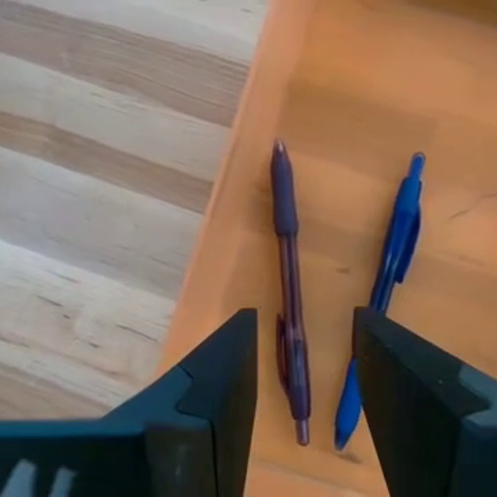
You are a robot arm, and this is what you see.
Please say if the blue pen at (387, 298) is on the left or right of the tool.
right
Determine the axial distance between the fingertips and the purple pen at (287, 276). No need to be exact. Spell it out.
ten centimetres
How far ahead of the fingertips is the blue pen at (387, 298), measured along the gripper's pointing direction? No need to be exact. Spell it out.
ten centimetres
